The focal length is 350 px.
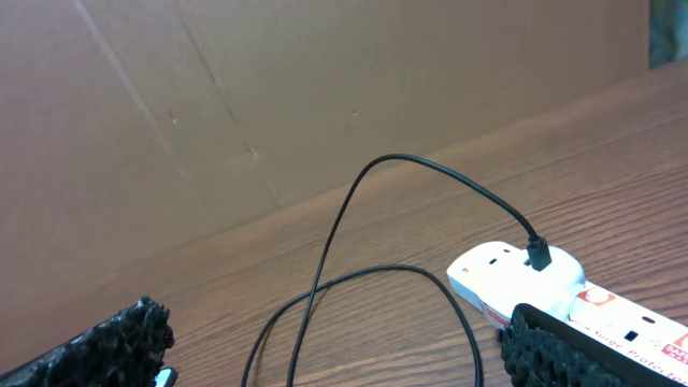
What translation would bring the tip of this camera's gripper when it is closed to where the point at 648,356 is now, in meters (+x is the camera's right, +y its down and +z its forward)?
(0.173, 0.058, 0.100)

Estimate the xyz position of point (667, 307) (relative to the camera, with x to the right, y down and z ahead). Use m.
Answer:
(0.226, 0.081, 0.240)

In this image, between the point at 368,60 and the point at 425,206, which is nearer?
the point at 425,206

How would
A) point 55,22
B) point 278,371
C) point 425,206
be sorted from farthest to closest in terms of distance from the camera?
point 55,22, point 425,206, point 278,371

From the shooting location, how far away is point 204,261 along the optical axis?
592 mm

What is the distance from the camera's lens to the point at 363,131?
0.601 metres

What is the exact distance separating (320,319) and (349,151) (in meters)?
0.327

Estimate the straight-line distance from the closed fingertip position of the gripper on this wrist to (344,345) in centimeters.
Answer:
25.3

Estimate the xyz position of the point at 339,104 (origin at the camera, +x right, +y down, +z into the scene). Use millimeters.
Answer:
(-3, -145, 583)

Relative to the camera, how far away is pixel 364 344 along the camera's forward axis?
31.5 centimetres

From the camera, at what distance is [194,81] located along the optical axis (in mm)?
567

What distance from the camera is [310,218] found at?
22.62 inches

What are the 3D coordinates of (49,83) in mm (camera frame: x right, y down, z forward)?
(-480, -179, 569)

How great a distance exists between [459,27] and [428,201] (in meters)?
0.279

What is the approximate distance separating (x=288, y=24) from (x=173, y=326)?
46.4 cm

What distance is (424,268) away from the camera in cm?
36.9

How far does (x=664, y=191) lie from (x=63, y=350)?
0.447 metres

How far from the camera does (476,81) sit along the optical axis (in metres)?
0.567

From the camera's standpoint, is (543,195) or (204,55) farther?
(204,55)

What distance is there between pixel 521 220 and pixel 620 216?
0.553ft

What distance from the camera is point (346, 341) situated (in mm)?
326

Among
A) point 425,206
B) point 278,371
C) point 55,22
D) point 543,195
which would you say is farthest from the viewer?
point 55,22

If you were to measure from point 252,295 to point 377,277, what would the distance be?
6.86 inches

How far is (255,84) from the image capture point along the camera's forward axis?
569 millimetres

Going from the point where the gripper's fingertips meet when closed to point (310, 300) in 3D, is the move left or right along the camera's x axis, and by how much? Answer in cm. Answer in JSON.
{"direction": "left", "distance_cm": 3.4}

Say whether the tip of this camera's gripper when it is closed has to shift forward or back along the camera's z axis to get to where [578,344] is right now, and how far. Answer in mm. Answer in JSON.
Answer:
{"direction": "back", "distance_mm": 25}

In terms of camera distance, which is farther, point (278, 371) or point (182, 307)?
point (182, 307)
